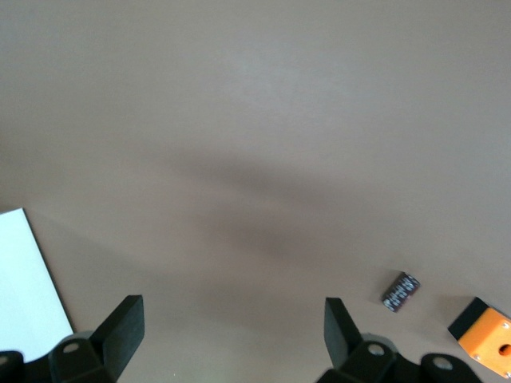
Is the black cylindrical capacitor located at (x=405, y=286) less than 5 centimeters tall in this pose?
yes
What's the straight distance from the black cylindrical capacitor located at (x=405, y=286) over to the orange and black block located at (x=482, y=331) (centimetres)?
approximately 12.9 centimeters
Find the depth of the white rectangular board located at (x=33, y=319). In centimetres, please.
approximately 48.6 centimeters
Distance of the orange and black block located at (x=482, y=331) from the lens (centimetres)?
approximately 47.0 centimeters
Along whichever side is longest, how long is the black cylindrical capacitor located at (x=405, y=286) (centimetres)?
approximately 6.5 centimeters
